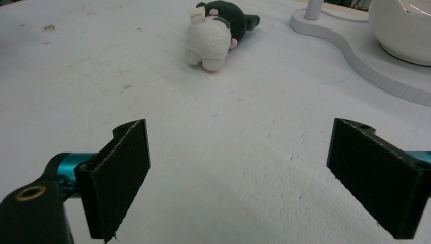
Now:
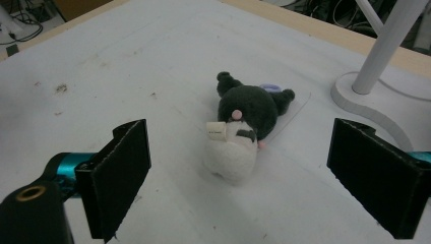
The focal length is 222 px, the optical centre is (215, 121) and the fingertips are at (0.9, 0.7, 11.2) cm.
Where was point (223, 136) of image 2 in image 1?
[203, 18]
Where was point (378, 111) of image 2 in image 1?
[324, 27]
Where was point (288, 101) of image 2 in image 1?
[254, 22]
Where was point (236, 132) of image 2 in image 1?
[213, 18]
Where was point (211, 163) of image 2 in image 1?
[194, 43]
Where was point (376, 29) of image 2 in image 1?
out of view
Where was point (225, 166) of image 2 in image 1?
[204, 39]
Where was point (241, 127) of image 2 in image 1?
[217, 17]
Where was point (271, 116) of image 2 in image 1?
[242, 21]
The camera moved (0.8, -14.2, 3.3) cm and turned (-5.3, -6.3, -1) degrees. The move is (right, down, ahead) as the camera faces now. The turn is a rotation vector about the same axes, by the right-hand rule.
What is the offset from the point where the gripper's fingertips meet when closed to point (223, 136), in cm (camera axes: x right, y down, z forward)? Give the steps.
Same point in image 1: (203, 18)
Lens distortion: small
Corrected for the turn = (203, 18) rotated by (5.3, 6.3, 1) degrees = (230, -8)
Shift in y = -8 − 136 = -144 px
Pixels from centre = -8 − 121 = -129 px
Depth = (focal length × move down − pixels from centre × move ahead) ÷ shift = (222 × (-14.2) − (-129) × 3.3) ÷ (-144) = (-3152.4 − (-425.7)) ÷ (-144) = -2726.7 ÷ (-144) = 18.9 cm
Right of the camera = (x − centre x) × depth ÷ focal length = (223 − 215) × 18.9 ÷ 222 = 0.7 cm
Down from the camera = (y − centre y) × depth ÷ focal length = (136 − 121) × 18.9 ÷ 222 = 1.3 cm
Offset = (right, down, depth) − fingertips = (0.7, 1.3, 18.9) − (0.9, 0.7, 11.2) = (-0.2, 0.6, 7.7) cm
Between the fingers? no
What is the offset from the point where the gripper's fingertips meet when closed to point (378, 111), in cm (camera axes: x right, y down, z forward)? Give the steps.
Same point in image 1: (324, 27)
Lens distortion: small
Corrected for the turn = (324, 27) rotated by (5.3, 6.3, 1) degrees = (364, -3)
Shift in y = -3 − 111 = -114 px
Pixels from centre = -3 − 121 = -124 px
Depth = (focal length × move down − pixels from centre × move ahead) ÷ shift = (222 × (-14.2) − (-124) × 3.3) ÷ (-114) = (-3152.4 − (-409.2)) ÷ (-114) = -2743.2 ÷ (-114) = 24.1 cm
Right of the camera ≈ 18.0 cm
Down from the camera ≈ -1.1 cm
Offset = (right, down, depth) − fingertips = (18.0, -1.1, 24.1) − (0.9, 0.7, 11.2) = (17.1, -1.8, 12.9) cm
Between the fingers? no
